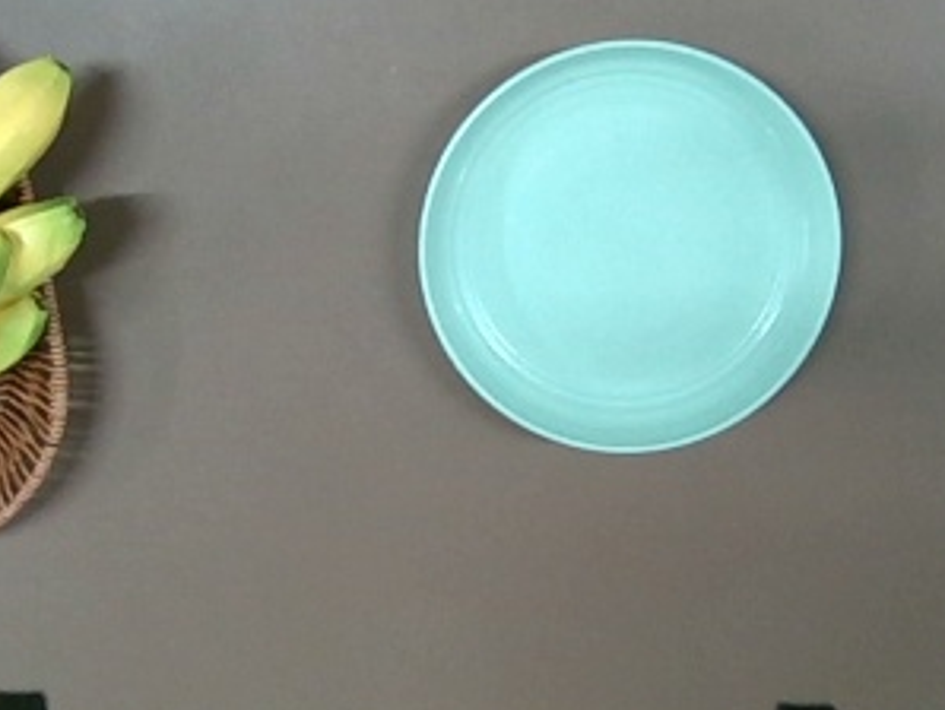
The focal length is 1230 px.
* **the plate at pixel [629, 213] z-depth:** 59.9cm.
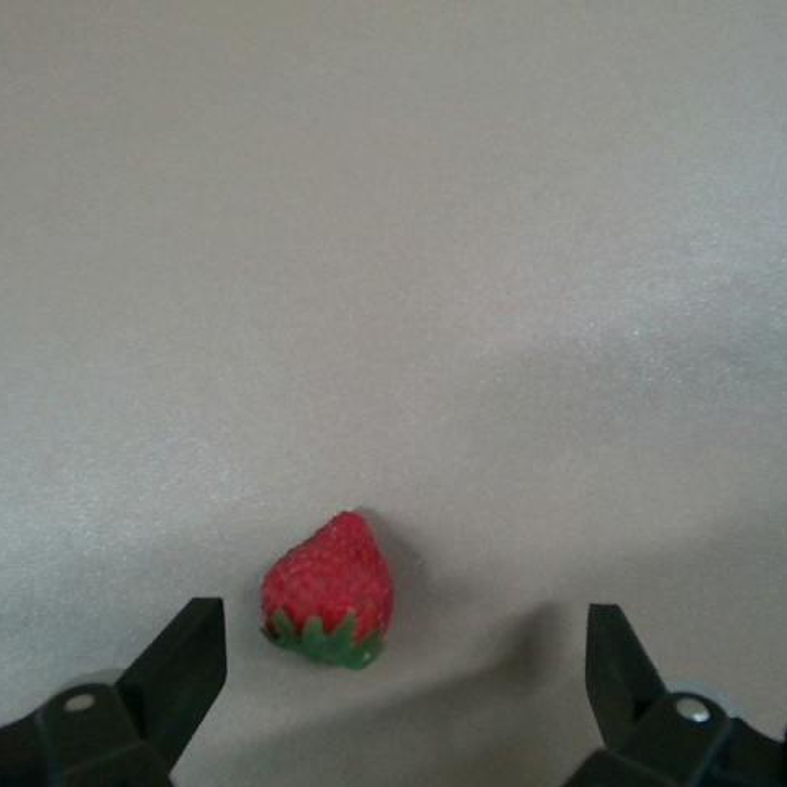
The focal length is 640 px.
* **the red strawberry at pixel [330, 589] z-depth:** 14.2cm.
